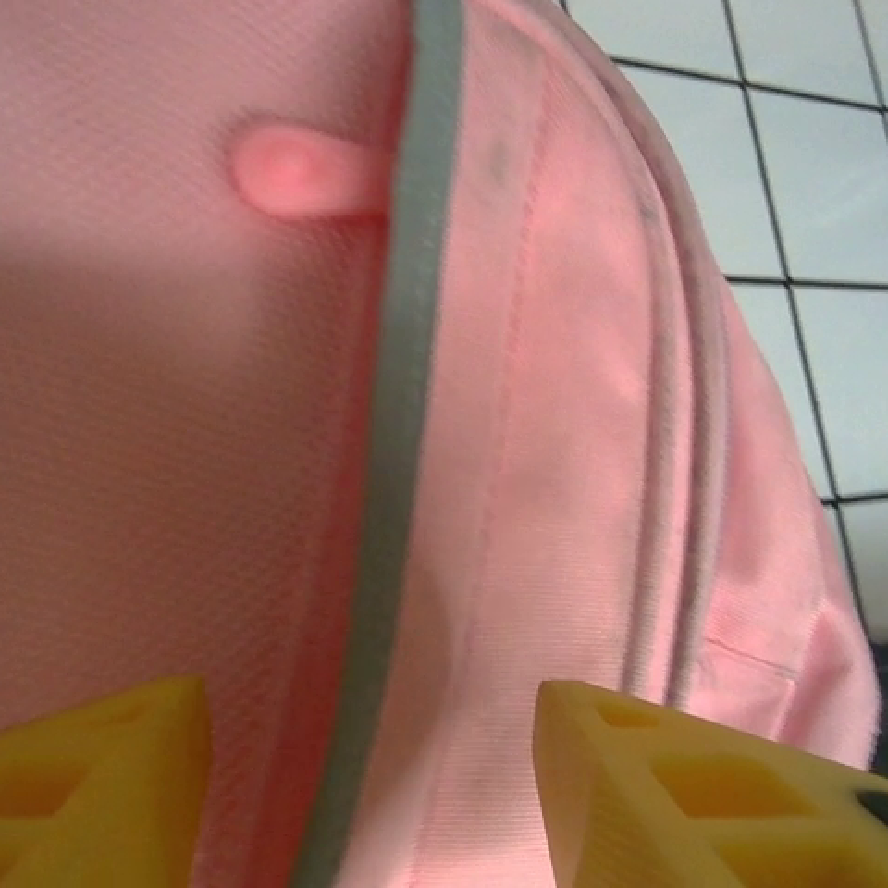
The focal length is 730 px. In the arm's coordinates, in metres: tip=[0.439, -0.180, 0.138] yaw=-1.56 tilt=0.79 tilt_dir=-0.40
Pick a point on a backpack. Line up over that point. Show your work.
Backpack: at (49, 369)
Spot straight below the gripper: (368, 713)
Offset right in the picture ≈ -0.043 m
Offset up in the picture ≈ 0.042 m
Picture right, in the arm's axes = (cos(yaw), sin(yaw)) = (cos(-1.56), sin(-1.56)) = (0.011, -1.000)
Picture up, in the arm's axes = (-sin(yaw), cos(yaw)) = (1.000, 0.011)
Move = offset right * picture right + offset up * picture up = -0.043 * (0.011, -1.000) + 0.042 * (1.000, 0.011) = (0.042, 0.043) m
New position = tip + move = (0.439, -0.180) + (0.042, 0.043) = (0.481, -0.137) m
Length of the move = sqrt(0.042^2 + 0.043^2) = 0.060 m
Lined up to begin with (within 0.02 m)? 0.060 >= 0.02, so no
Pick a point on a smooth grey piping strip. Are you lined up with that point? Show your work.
Smooth grey piping strip: at (404, 463)
Spot straight below the gripper: (368, 713)
Offset right in the picture ≈ 0.002 m
Offset up in the picture ≈ 0.033 m
Picture right, in the arm's axes = (cos(yaw), sin(yaw)) = (cos(-1.56), sin(-1.56)) = (0.011, -1.000)
Picture up, in the arm's axes = (-sin(yaw), cos(yaw)) = (1.000, 0.011)
Move = offset right * picture right + offset up * picture up = 0.002 * (0.011, -1.000) + 0.033 * (1.000, 0.011) = (0.033, -0.002) m
New position = tip + move = (0.439, -0.180) + (0.033, -0.002) = (0.472, -0.182) m
Length of the move = sqrt(0.033^2 + (-0.002)^2) = 0.033 m
Lined up (within 0.02 m)? 0.033 >= 0.02, so no
